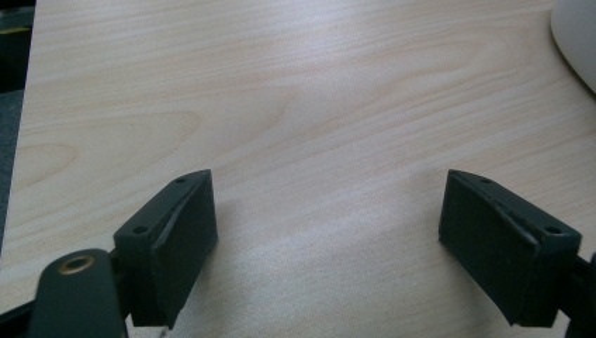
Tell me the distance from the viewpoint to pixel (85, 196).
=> roughly 0.116 meters
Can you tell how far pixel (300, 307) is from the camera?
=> roughly 0.097 meters
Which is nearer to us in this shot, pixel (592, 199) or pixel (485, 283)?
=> pixel (485, 283)
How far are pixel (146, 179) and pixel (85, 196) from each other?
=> roughly 0.023 meters
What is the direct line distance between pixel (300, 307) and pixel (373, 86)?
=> roughly 0.100 meters
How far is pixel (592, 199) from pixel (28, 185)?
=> roughly 0.217 meters
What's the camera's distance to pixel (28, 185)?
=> roughly 0.118 meters
